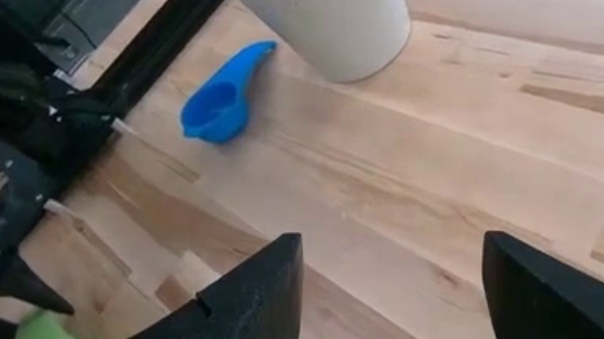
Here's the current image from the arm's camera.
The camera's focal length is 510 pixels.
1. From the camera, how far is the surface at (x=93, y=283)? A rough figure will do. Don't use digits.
Forty-seven centimetres.
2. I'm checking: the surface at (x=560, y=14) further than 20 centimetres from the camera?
Yes.
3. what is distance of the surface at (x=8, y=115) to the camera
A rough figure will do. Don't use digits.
Fifty-one centimetres.
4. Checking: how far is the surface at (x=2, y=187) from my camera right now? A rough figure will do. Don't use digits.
Sixty-one centimetres.
